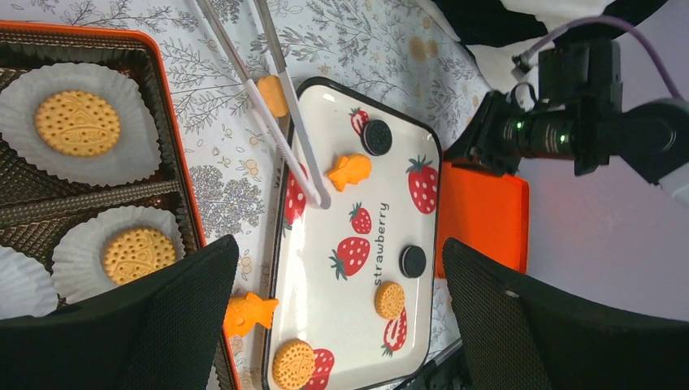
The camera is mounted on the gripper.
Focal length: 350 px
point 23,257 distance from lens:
23 cm
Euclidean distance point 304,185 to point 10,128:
23 cm
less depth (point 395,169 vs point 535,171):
point 395,169
